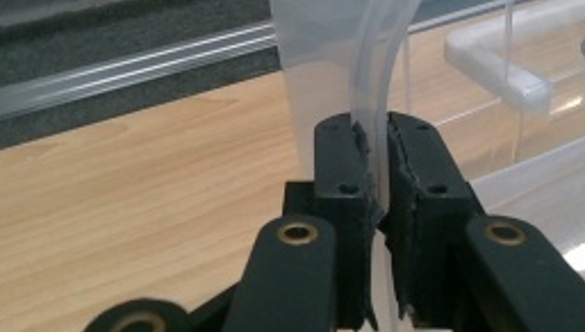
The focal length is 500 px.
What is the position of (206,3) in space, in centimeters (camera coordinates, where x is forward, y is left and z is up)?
(129.3, 22.7, 43.2)

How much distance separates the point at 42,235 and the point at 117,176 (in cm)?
5.9

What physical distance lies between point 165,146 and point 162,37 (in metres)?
0.941

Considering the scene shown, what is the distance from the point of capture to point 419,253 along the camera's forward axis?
3.17 inches

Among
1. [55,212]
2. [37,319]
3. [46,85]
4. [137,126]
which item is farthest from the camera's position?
[46,85]

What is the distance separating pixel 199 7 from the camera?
1287 millimetres

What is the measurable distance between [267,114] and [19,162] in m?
0.180

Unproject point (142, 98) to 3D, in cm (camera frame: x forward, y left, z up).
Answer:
(114.1, 34.1, 15.5)

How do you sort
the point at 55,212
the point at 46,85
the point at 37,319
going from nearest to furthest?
the point at 37,319 → the point at 55,212 → the point at 46,85

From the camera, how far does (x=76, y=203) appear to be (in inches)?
13.67

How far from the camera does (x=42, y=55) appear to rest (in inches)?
46.90

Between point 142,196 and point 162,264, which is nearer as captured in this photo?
point 162,264

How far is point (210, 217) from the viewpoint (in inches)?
13.52

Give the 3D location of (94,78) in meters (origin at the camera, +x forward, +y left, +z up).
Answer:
(1.146, 0.451, 0.202)

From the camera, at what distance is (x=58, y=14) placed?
1.244 meters

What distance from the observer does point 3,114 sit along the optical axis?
1.100 meters

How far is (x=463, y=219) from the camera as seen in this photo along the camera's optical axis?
0.079 meters

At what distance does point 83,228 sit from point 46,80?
930 mm

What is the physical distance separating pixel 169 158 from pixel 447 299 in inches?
12.14

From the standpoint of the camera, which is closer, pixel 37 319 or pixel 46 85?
pixel 37 319

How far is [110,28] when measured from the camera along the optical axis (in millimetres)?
1245

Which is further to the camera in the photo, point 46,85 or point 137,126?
point 46,85

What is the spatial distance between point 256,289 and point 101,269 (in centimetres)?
29.0
